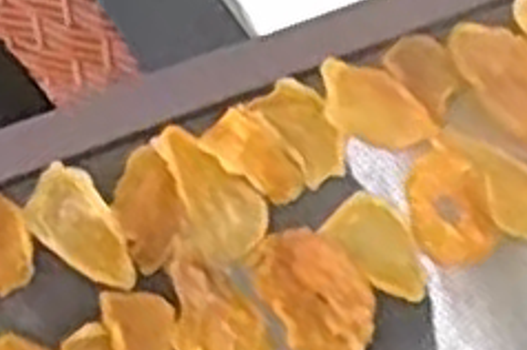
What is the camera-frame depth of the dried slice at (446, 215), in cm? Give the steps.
Edge pixels: (430, 148), (476, 265)
Real size across the view: about 3.3 cm
Apparent size = sqrt((476 - 430)^2 + (265 - 148)^2) = 126 px
Focal length: about 1350 px
Depth = focal length * real size / apparent size = 1350 * 3.3 / 126 = 35.4 cm
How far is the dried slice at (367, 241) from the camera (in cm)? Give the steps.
Edge pixels: (341, 205), (426, 293)
Real size across the view: about 3.2 cm
Apparent size = sqrt((426 - 341)^2 + (293 - 205)^2) = 122 px
Depth = focal length * real size / apparent size = 1350 * 3.2 / 122 = 35.4 cm
